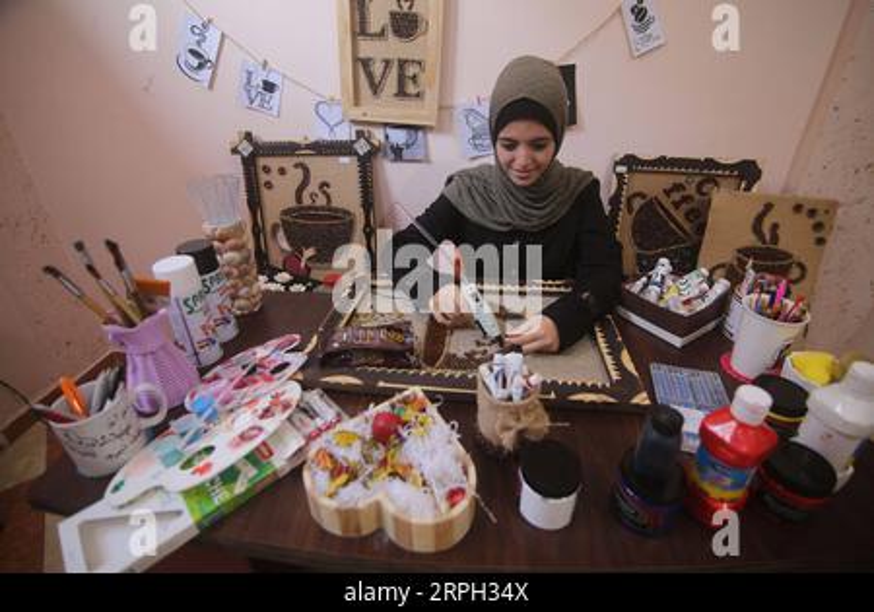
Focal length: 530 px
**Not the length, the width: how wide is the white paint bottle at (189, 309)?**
5.7 centimeters

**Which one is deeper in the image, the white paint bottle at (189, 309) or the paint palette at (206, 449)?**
the white paint bottle

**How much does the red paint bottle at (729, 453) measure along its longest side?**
15.3 centimeters

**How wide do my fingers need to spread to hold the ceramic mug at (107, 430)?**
10.7 centimeters

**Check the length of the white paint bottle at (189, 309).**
17.0 centimeters

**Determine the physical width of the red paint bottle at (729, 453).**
6.5 centimeters

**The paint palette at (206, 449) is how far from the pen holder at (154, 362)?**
15.6 centimeters

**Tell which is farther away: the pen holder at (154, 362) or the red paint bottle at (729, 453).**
the pen holder

